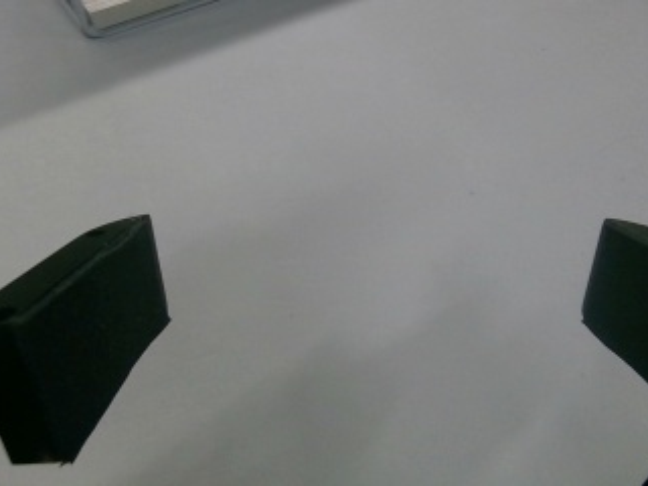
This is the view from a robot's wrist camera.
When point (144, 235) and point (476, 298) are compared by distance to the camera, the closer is point (144, 235).
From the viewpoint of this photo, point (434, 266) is 6.3 in away.
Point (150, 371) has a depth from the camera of 5.5 in.
